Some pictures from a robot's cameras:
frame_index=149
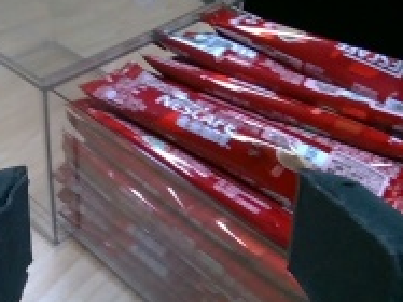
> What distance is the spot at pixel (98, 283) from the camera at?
About 248mm.
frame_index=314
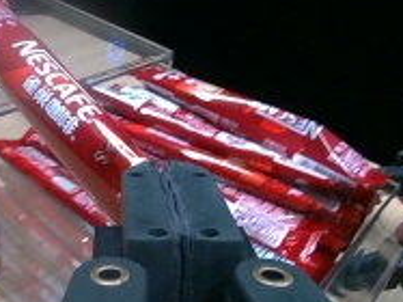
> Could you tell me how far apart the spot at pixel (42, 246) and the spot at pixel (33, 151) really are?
Just about 45mm.
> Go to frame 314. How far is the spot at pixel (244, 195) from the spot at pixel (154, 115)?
It's about 63mm.
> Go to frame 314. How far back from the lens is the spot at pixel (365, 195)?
I'd estimate 233mm.
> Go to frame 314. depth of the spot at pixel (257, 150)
It's roughly 230mm from the lens.
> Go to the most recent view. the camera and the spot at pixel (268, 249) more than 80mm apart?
Yes
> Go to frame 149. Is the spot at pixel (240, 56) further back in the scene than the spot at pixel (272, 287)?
Yes
